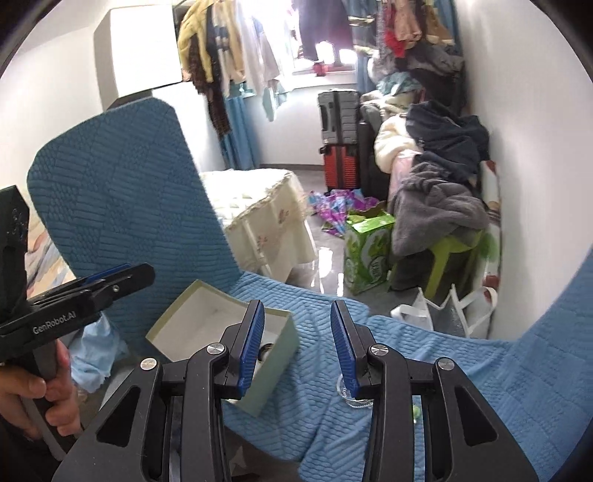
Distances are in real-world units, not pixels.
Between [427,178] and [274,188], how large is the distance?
534 millimetres

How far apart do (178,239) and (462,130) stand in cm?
108.5

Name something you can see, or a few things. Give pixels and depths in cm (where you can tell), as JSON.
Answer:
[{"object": "necklace", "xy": [343, 389]}, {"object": "box", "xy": [274, 355], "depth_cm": 32.8}]

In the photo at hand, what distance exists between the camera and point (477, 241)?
0.560 m

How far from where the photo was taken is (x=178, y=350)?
0.429 metres

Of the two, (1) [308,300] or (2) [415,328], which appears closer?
(2) [415,328]

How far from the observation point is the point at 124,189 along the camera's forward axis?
32.4 centimetres

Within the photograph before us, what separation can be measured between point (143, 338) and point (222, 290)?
0.819 feet

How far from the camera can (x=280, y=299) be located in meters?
0.540

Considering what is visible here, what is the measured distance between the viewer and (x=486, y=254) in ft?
1.941

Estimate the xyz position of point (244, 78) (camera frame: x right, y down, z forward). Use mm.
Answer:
(-338, -1123, 1186)

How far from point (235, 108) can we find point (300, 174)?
1.032 m

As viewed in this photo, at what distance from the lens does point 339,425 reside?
286mm

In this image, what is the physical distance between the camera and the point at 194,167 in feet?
1.474

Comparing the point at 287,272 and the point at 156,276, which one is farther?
the point at 287,272

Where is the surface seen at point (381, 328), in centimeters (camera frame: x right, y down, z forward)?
(17.8, 16.8, 42.6)

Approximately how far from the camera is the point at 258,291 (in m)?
0.571

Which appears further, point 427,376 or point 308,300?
point 308,300
